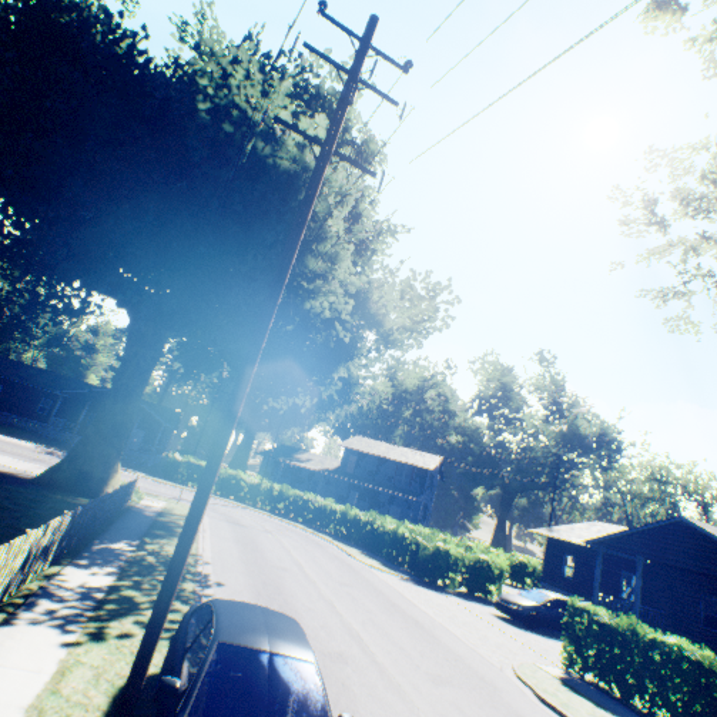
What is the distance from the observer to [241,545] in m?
20.4

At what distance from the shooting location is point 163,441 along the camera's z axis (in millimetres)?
52737

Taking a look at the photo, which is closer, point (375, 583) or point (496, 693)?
point (496, 693)

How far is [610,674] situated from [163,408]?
5210cm

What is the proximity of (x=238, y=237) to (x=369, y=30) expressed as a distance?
11755 millimetres

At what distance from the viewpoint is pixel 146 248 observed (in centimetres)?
1843

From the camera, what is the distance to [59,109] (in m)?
15.6

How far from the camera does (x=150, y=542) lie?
15.4 meters

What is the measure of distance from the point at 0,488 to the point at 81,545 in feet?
24.0

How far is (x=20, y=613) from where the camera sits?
7.84 m

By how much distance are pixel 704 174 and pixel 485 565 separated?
21.7m

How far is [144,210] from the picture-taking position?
17.5 m

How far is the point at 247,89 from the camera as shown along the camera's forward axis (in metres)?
15.2

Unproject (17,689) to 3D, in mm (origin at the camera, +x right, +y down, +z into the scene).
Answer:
(-4362, 4203, 5876)

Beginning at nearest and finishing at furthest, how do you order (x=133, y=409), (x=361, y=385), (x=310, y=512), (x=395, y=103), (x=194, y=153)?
(x=395, y=103)
(x=194, y=153)
(x=133, y=409)
(x=310, y=512)
(x=361, y=385)

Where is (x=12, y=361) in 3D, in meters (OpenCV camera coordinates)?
(-40.13, 0.21, 51.71)

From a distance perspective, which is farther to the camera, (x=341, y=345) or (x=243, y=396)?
(x=341, y=345)

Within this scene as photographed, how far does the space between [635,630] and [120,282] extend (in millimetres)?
24448

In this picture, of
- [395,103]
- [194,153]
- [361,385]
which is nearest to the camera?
[395,103]

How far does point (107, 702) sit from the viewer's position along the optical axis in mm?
6185

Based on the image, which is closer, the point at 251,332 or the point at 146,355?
the point at 146,355

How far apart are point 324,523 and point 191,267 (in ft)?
77.0

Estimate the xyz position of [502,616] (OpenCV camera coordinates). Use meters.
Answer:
(6.79, 12.21, 22.39)
